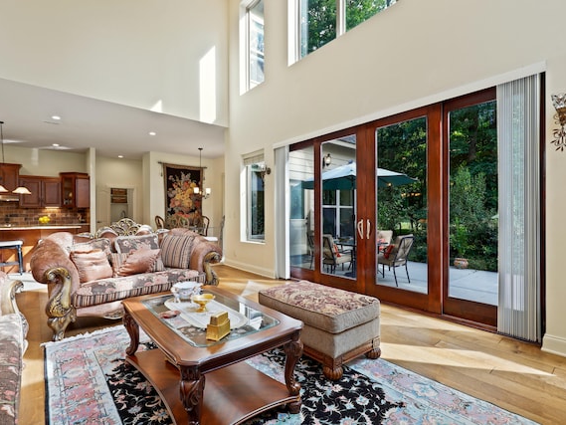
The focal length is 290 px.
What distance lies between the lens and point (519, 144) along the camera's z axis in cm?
275

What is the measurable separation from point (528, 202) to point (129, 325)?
3485 millimetres

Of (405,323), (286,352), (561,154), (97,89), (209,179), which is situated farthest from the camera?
(209,179)

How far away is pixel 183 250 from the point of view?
151 inches

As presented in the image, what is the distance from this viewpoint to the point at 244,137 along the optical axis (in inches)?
237

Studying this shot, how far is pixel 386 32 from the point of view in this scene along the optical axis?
12.3 ft

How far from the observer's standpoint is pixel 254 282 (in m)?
4.95

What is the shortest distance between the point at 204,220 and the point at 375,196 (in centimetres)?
678

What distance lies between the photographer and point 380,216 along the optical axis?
388 cm

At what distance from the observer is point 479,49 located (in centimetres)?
299

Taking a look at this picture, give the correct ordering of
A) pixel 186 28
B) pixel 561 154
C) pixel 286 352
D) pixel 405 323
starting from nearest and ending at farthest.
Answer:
pixel 286 352 < pixel 561 154 < pixel 405 323 < pixel 186 28

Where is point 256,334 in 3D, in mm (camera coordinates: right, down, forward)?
(-154, 686, 1649)

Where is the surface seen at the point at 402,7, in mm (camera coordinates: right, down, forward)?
(1411, -2438, 3581)

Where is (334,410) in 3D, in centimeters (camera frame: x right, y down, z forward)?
(30, 116, 175)

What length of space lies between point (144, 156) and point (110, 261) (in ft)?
20.3

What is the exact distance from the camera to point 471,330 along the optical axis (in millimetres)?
2960

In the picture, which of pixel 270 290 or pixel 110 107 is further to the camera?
pixel 110 107

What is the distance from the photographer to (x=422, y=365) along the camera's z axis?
2309 mm

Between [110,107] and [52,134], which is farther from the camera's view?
[52,134]

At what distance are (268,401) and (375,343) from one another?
3.55 feet

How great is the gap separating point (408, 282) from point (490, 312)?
866 mm

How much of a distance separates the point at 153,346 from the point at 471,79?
394 cm

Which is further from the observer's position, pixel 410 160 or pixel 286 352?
pixel 410 160
